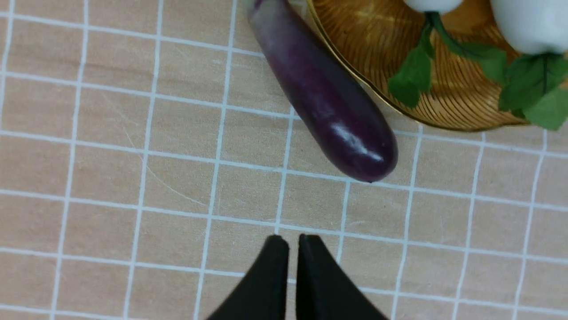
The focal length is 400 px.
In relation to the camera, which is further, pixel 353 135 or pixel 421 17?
pixel 421 17

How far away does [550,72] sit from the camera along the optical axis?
0.857 ft

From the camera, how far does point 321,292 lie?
83 mm

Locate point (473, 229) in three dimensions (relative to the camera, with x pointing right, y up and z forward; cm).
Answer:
(14.3, -4.9, 30.6)

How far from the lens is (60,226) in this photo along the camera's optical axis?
27.3 centimetres

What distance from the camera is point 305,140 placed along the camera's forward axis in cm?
28.8

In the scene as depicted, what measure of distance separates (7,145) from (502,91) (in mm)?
340

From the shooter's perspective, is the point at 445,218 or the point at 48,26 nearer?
the point at 48,26

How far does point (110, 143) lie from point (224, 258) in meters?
0.111

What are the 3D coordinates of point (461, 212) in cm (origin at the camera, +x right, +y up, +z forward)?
(13.3, -3.6, 30.4)

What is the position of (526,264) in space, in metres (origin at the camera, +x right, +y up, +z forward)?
(0.187, -0.077, 0.313)

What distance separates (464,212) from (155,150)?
0.231 meters

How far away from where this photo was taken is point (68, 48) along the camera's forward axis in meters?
0.268

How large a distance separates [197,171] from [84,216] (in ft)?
0.266

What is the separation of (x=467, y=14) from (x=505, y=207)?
148mm

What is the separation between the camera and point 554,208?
1.027 ft

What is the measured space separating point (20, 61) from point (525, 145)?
1.194 feet

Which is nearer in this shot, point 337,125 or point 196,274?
point 337,125

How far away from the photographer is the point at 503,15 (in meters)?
0.274

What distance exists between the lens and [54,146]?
270 millimetres

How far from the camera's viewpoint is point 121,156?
0.902 feet
